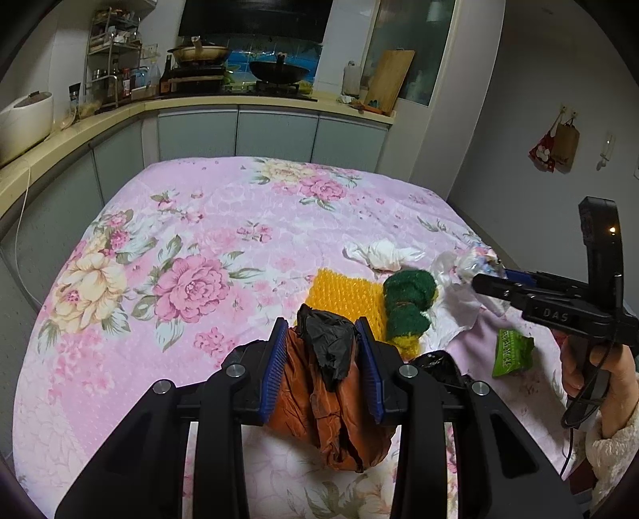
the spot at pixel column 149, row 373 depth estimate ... 0.138 meters
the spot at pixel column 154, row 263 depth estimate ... 0.213 meters
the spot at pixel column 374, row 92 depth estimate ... 1.095 meters
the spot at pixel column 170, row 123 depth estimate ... 0.780 meters
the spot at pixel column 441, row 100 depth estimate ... 0.774 meters
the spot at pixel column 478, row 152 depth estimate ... 1.858 meters
